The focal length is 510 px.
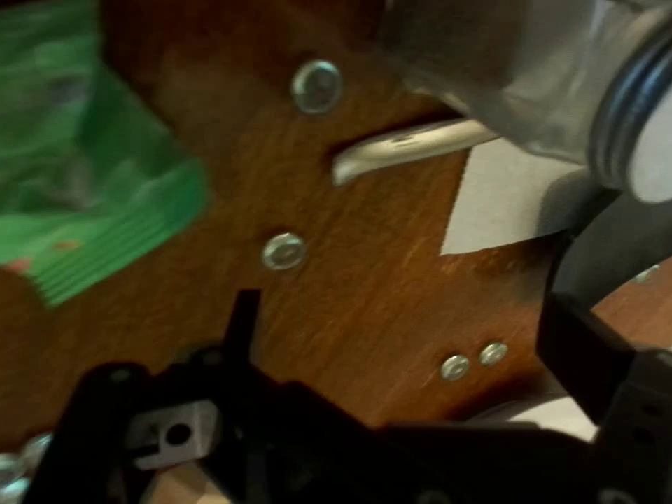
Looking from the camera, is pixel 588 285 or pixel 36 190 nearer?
pixel 36 190

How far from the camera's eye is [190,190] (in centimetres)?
14.9

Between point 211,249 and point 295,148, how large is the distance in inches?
2.14

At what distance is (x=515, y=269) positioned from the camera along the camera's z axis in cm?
31.8

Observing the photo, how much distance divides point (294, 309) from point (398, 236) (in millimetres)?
63

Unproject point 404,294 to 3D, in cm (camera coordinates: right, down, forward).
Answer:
(3.7, 2.3, 28.7)

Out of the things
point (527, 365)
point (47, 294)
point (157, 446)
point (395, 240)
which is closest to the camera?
point (157, 446)

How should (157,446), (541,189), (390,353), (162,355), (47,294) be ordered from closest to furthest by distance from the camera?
(157,446) < (47,294) < (162,355) < (541,189) < (390,353)

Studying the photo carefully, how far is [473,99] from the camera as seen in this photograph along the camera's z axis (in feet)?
0.497

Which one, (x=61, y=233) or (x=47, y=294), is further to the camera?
(x=47, y=294)

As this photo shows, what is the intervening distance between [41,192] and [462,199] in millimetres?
188

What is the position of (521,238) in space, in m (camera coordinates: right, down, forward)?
(0.105, -0.008, 0.300)

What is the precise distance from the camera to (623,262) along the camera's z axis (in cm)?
32.2

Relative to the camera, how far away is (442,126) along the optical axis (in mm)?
219

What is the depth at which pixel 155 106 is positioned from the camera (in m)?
0.165

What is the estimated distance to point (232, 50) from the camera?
6.49 inches

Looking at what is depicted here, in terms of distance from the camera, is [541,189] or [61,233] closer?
[61,233]

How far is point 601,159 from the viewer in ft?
0.397

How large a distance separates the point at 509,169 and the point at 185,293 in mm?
167

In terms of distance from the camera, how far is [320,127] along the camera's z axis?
0.198 metres

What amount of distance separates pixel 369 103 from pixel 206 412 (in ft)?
0.449

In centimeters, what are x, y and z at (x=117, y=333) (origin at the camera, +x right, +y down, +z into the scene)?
(-9.4, 3.5, 21.6)

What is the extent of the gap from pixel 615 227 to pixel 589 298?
1.97 inches
